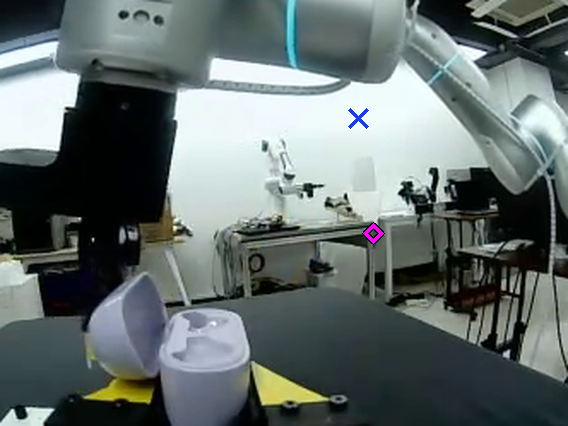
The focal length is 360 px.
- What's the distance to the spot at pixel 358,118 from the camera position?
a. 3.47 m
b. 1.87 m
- a
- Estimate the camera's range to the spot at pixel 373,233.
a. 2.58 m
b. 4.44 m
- a
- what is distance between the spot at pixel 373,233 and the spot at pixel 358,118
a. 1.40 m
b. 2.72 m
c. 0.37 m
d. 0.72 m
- a
